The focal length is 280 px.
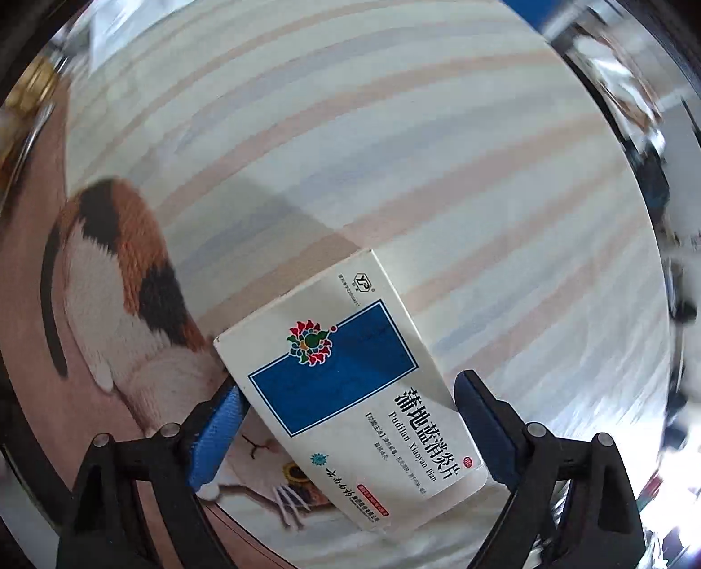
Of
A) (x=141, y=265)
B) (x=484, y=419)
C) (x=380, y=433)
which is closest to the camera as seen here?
(x=484, y=419)

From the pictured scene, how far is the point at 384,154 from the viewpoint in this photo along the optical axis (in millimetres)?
137

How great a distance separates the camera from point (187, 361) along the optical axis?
13.9 cm

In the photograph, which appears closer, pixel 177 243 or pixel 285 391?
pixel 285 391

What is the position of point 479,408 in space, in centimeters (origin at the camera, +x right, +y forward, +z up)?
(5.0, 9.0, -4.7)

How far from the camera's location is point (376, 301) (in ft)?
0.353

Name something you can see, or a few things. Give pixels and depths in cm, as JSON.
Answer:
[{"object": "striped tablecloth", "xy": [395, 147], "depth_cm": 13.7}]

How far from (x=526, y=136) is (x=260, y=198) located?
0.175 m

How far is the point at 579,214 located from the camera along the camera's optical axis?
0.145 m

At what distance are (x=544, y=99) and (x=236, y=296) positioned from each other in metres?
0.256

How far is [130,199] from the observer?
132mm

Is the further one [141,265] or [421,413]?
[141,265]

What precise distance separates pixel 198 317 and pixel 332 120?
0.135 meters

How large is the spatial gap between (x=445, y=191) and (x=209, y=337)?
158 mm

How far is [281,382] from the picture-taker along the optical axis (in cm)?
10.4

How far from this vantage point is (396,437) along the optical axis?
0.109 meters

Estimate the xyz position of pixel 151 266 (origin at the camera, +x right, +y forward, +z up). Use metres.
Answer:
(-0.124, 0.139, 0.012)

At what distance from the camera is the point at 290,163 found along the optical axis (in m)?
0.136
